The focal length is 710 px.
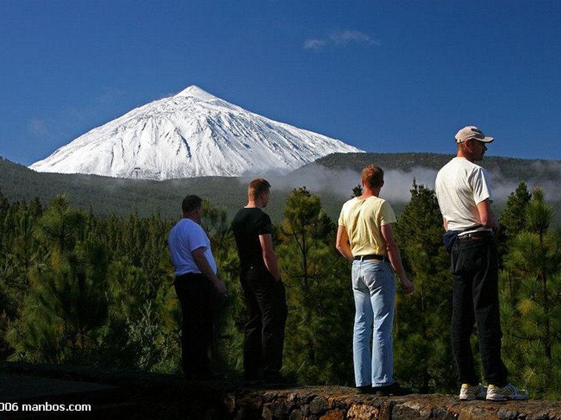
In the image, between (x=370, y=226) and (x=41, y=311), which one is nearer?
(x=370, y=226)

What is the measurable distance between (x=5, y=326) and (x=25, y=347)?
385 cm

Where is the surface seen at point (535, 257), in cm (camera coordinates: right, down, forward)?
(418, 79, 1160)

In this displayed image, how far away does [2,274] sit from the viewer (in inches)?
655

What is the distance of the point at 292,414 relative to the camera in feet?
15.8

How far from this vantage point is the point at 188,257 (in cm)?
562

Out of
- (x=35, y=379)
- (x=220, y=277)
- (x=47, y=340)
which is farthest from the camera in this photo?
(x=220, y=277)

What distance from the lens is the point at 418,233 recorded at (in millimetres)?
35799

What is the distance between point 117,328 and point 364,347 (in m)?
6.56

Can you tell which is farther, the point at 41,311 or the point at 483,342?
the point at 41,311

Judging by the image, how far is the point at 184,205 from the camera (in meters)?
5.71

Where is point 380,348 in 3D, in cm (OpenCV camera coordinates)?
(64, 89, 452)

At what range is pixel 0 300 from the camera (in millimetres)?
15955

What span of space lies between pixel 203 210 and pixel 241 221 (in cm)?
1129

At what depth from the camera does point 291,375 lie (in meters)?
14.7

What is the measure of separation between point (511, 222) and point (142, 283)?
76.5 ft

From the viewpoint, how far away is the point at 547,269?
11.7 metres

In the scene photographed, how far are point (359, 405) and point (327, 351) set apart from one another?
547 inches

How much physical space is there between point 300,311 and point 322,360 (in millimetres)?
1399

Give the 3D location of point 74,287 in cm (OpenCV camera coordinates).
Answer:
(-313, 118, 1079)

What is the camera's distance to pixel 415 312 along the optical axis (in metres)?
20.4

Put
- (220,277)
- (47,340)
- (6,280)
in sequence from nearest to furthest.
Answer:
(47,340), (220,277), (6,280)

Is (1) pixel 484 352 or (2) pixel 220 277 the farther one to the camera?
(2) pixel 220 277
